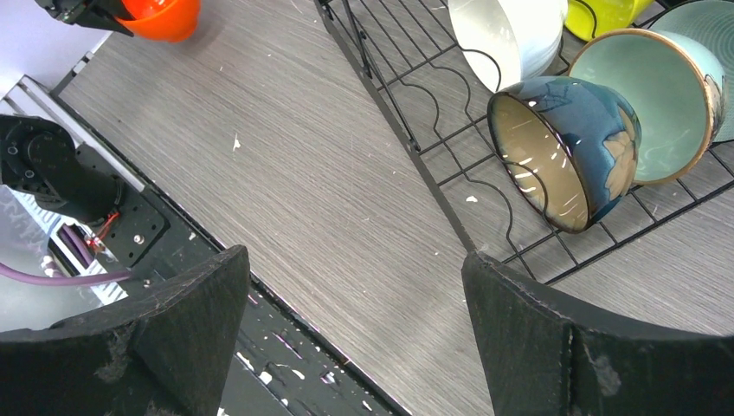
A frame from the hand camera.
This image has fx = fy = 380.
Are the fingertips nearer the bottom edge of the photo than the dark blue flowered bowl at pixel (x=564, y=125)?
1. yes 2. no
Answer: 1.
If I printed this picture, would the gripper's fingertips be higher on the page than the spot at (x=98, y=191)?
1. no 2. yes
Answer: 1.
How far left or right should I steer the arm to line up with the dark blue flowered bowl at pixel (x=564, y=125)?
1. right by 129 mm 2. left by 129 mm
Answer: 1.
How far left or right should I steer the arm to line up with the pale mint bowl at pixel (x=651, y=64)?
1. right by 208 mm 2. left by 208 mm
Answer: 1.
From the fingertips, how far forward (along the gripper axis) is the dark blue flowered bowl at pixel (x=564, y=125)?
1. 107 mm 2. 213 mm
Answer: 1.
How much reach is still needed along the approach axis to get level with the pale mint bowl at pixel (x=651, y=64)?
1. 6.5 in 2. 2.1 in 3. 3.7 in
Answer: 1.
